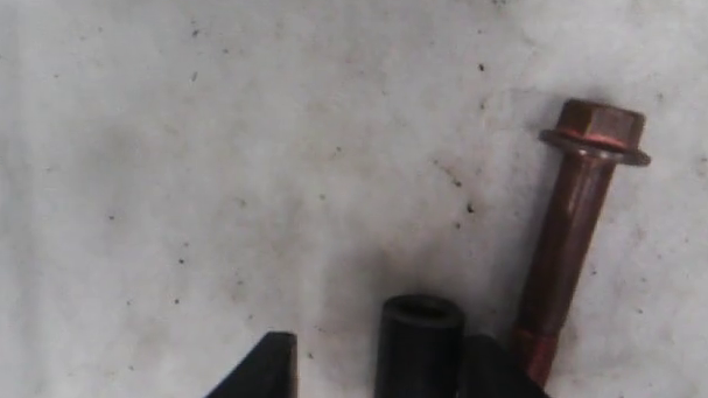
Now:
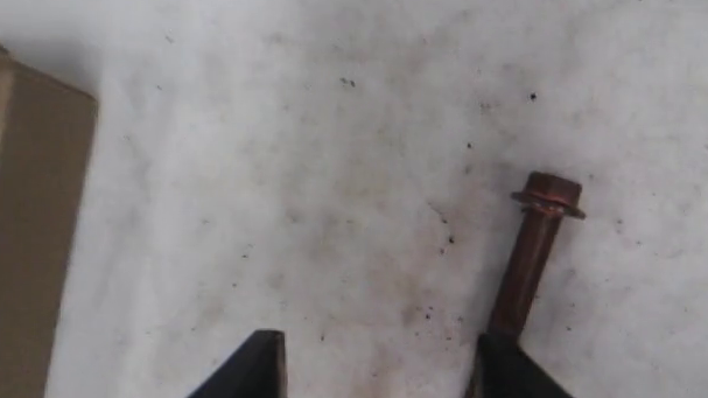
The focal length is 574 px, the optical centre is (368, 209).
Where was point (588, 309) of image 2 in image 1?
[664, 281]
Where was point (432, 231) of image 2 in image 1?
[441, 199]
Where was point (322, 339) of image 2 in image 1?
[311, 357]
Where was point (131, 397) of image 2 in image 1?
out of view
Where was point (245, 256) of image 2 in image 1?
[182, 260]
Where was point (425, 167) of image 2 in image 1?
[420, 108]
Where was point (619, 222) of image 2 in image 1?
[704, 160]
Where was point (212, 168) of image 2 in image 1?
[107, 141]
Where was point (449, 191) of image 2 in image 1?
[459, 140]
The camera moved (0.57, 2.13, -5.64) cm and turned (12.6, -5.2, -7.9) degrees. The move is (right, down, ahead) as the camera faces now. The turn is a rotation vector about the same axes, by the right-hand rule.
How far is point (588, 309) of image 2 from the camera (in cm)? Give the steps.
Match in image 1: (664, 281)
Lens distortion: small
With the camera's turn undone = (664, 281) rotated by (-12.6, 5.2, 7.9) degrees = (732, 473)
Shift in y = 473 − 309 = 164 px
Pixels from centre = 473 − 209 = 264 px
Depth = (focal length × move down − pixels from centre × move ahead) ÷ shift = (574 × 2.13 − 264 × (-5.64)) ÷ 164 = (1222.62 − (-1488.96)) ÷ 164 = 2711.58 ÷ 164 = 16.5 cm
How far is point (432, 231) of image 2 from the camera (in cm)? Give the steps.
Match in image 1: (441, 199)
Lens distortion: small
With the camera's turn undone = (441, 199) rotated by (-12.6, 5.2, 7.9) degrees = (489, 342)
Shift in y = 342 − 231 = 111 px
Pixels from centre = 342 − 209 = 133 px
Depth = (focal length × move down − pixels from centre × move ahead) ÷ shift = (574 × 2.13 − 133 × (-5.64)) ÷ 111 = (1222.62 − (-750.12)) ÷ 111 = 1972.74 ÷ 111 = 17.8 cm
